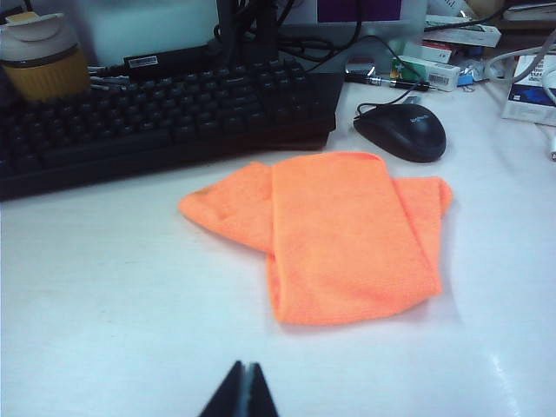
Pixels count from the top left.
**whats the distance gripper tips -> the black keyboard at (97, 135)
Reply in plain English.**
Around 36.4 cm, I'd say.

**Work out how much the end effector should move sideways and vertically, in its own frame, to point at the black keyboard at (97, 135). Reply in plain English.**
It's 18.0 cm to the left and 4.6 cm down.

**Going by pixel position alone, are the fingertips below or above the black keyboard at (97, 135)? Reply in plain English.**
The fingertips appear below the black keyboard at (97, 135) in the frame.

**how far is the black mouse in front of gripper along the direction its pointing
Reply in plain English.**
31.1 cm along the approach axis.

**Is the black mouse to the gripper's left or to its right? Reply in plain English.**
The answer is right.

